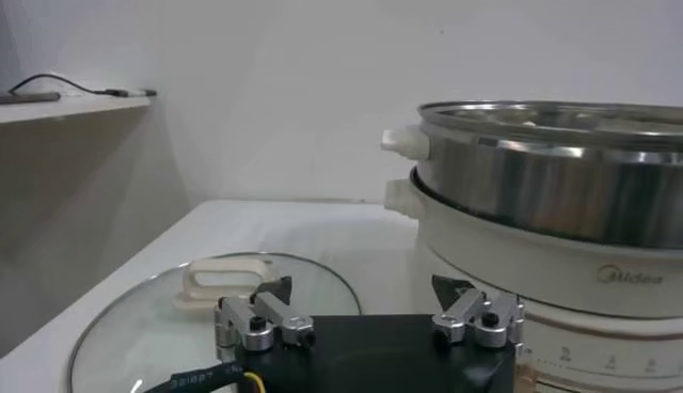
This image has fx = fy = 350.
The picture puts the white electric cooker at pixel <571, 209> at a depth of 23 centimetres.
